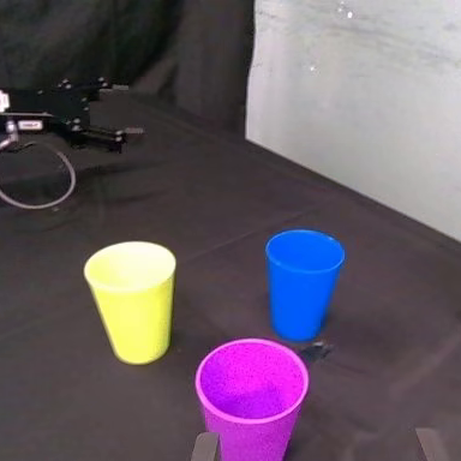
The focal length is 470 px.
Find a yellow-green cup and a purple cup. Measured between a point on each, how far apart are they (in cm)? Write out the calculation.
Yellow-green cup: at (132, 301), depth ≈ 33.0 cm
Purple cup: at (252, 409), depth ≈ 32.6 cm
Difference across the image ≈ 11.2 cm
Depth difference = 33.0 - 32.6 = 0.4 cm
Total distance = √(difference across the image² + depth difference²) = √(11.2² + 0.4²) = 11.2 cm
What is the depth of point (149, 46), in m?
0.942
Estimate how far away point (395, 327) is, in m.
0.449
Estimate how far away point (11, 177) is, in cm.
62.1
